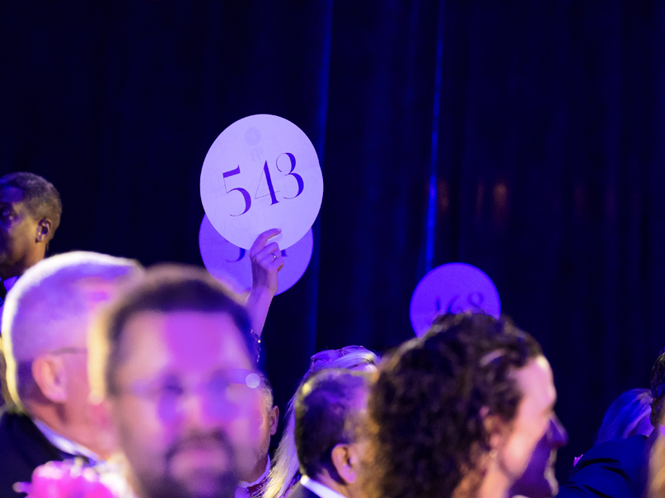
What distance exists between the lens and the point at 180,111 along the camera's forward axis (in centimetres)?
882

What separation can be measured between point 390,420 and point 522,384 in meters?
0.22

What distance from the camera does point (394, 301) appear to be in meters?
9.00

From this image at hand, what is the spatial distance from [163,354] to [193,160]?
6754 mm

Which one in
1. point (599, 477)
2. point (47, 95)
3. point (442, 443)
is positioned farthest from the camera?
point (47, 95)

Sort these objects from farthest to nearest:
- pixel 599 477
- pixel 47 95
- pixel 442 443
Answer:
pixel 47 95 → pixel 599 477 → pixel 442 443

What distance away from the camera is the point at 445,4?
9.32 meters

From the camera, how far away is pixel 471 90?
30.5 ft

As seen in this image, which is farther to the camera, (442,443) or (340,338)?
(340,338)

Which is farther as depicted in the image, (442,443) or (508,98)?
(508,98)

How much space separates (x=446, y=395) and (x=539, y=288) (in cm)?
648

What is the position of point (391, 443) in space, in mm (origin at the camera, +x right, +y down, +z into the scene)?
(93, 308, 2986)

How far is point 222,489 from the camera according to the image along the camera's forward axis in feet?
6.53

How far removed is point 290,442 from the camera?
5643 millimetres

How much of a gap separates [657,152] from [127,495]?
7657mm

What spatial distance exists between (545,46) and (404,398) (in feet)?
21.9

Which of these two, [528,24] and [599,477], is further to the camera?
[528,24]

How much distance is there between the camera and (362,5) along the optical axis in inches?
361

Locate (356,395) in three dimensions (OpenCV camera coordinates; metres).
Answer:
(0.06, 0.35, 4.51)

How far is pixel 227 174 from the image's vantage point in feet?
21.1

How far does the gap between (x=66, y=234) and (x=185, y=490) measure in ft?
22.3

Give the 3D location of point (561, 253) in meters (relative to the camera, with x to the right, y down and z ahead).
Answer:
(1.14, 0.02, 9.39)

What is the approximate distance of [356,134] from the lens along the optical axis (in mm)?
9074
